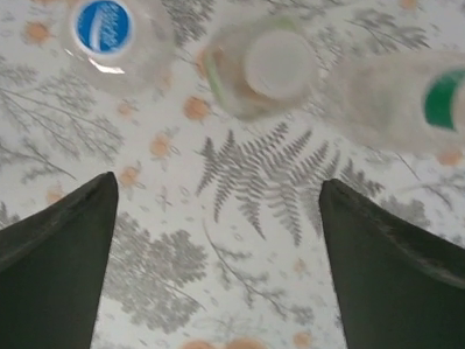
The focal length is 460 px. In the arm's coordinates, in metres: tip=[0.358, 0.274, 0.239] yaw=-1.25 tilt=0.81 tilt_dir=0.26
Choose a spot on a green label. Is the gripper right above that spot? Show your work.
Green label: at (442, 92)
Where the gripper would land: (204, 131)
Gap right in the picture: about 0.113 m
Gap up in the picture: about 0.031 m
Picture right, in the arm's axes = (cos(yaw), sin(yaw)) = (cos(-1.25), sin(-1.25)) = (0.315, -0.949)
Picture up, in the arm's axes = (-sin(yaw), cos(yaw)) = (0.949, 0.315)
Move = gap right * picture right + gap up * picture up = 0.113 * (0.315, -0.949) + 0.031 * (0.949, 0.315) = (0.065, -0.097) m
Goal = tip + move = (0.358, 0.274) + (0.065, -0.097) = (0.423, 0.177) m
Distance to move = sqrt(0.065^2 + (-0.097)^2) = 0.117 m
Lined up (within 0.02 m)? 0.117 >= 0.02, so no
